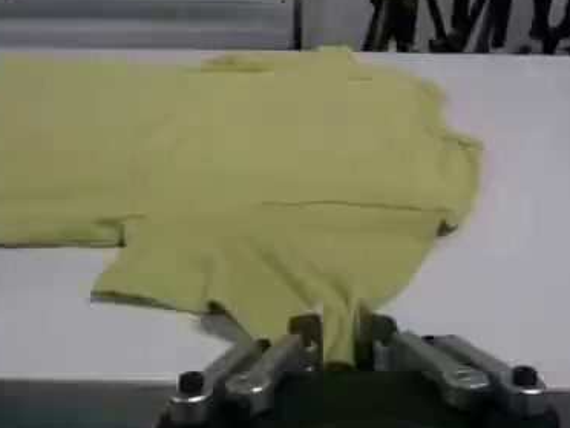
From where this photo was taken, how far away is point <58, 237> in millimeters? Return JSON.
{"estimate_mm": 303}
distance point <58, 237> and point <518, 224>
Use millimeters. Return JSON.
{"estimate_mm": 271}
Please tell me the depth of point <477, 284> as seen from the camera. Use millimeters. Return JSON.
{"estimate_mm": 250}
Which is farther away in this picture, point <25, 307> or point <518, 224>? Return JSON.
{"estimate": "point <518, 224>"}
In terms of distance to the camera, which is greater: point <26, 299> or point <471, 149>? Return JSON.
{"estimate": "point <471, 149>"}
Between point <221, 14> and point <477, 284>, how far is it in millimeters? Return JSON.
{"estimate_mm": 1088}
